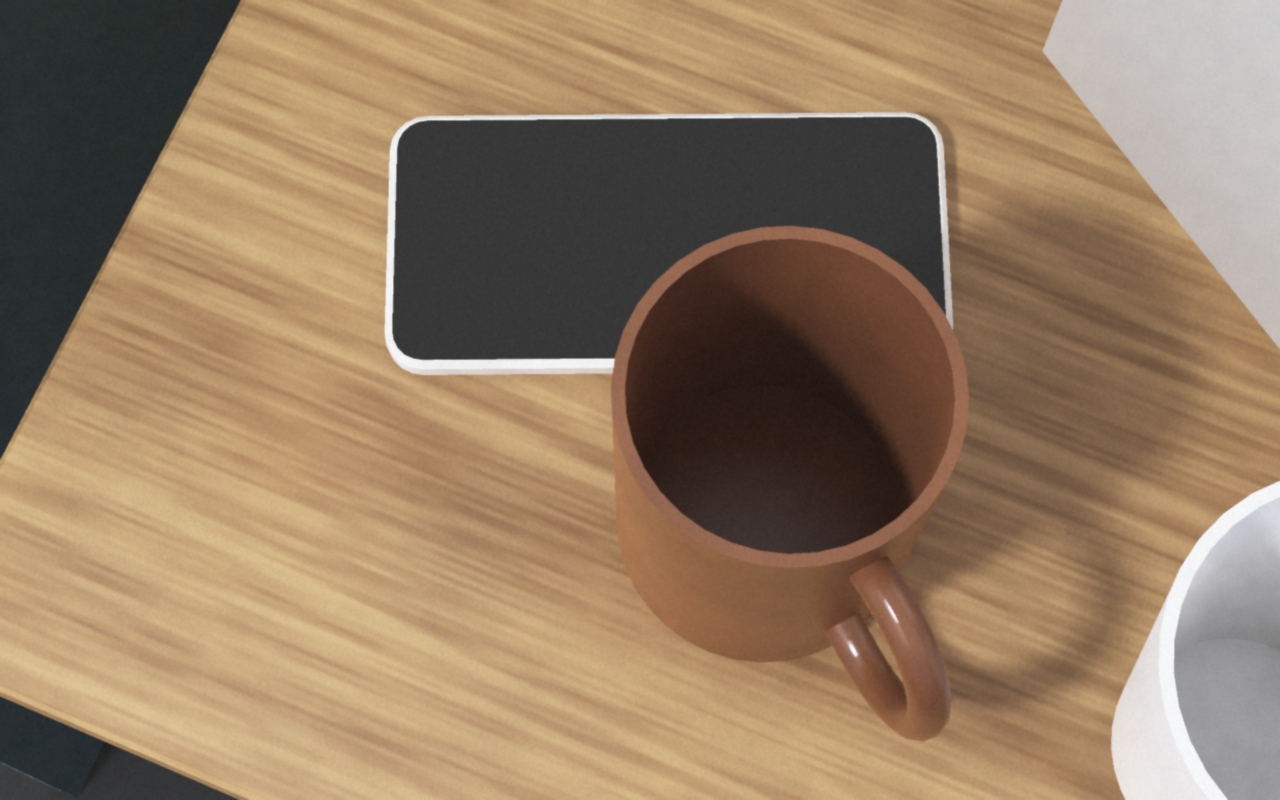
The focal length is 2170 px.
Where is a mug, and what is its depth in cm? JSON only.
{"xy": [790, 455], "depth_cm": 57.3}
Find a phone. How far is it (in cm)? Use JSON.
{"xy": [616, 211], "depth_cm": 58.9}
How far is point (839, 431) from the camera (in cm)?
57.5
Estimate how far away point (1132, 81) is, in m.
0.57
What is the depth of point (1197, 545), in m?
0.46
